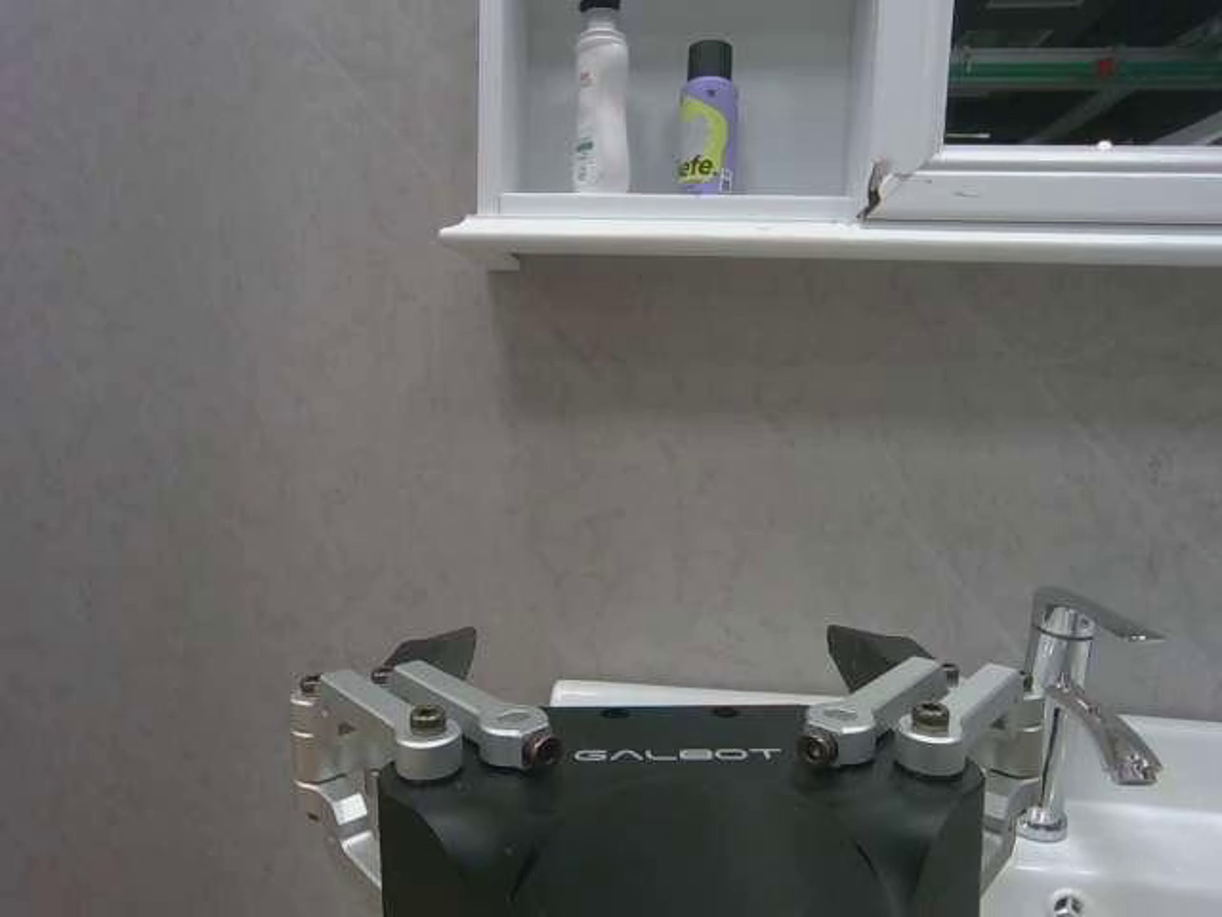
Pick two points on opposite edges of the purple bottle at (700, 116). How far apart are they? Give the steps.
Actual size ≈ 4.2 cm
Edges: (680, 116), (737, 118)
Apparent size = sqrt((737 - 680)^2 + (118 - 116)^2) = 57 px
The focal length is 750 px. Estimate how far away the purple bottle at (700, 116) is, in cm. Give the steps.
Distance from the camera = focal length * actual size / apparent size = 750 * 4.2 / 57 = 55.3 cm
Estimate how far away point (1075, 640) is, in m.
0.530
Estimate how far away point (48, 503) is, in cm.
69.9
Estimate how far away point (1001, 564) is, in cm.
62.1
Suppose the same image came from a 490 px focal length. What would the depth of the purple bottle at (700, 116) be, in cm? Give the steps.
Distance from the camera = focal length * actual size / apparent size = 490 * 4.2 / 57 = 36.1 cm
